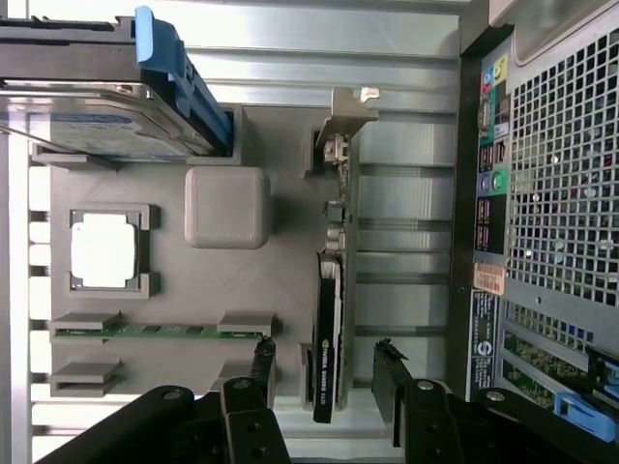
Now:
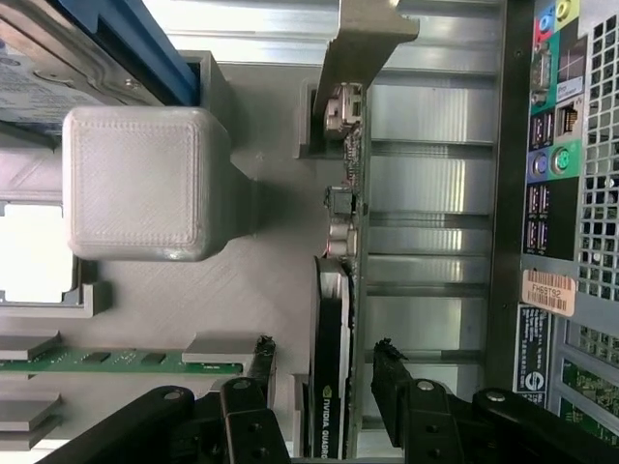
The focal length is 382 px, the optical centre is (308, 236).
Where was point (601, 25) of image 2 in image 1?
[517, 88]
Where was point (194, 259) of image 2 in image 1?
[254, 248]
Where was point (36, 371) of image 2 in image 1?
[109, 337]
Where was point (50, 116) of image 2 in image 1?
[127, 151]
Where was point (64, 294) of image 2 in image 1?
[127, 281]
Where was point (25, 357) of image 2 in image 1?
[100, 327]
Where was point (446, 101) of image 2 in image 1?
[417, 133]
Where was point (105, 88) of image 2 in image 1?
[178, 138]
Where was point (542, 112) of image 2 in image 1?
[486, 144]
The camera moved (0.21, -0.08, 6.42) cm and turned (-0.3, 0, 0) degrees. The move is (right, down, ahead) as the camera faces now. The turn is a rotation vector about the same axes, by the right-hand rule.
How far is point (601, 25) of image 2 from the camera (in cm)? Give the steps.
Match in image 1: (517, 88)
Lens distortion: small
With the camera's turn undone = (517, 88) rotated by (0.3, 0, 0) degrees = (517, 86)
Shift in x = 517 - 601 = -84 px
Pixels from centre = 517 - 308 = 209 px
Depth = (focal length × move right - pixels from centre × move ahead) / shift = (382 × 0.21 - 209 × 6.42) / (-84) = (80.22 - 1341.78) / (-84) = -1261.56 / (-84) = 15.0 cm
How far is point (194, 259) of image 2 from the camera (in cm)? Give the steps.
Match in image 1: (254, 248)
Lens distortion: small
With the camera's turn undone = (254, 248) rotated by (0.3, 0, 0) degrees = (254, 246)
Shift in x = 254 - 194 = 60 px
Pixels from centre = 254 - 308 = -54 px
Depth = (focal length × move right - pixels from centre × move ahead) / shift = (382 × 0.21 - (-54) × 6.42) / 60 = (80.22 - (-346.68)) / 60 = 426.9 / 60 = 7.1 cm
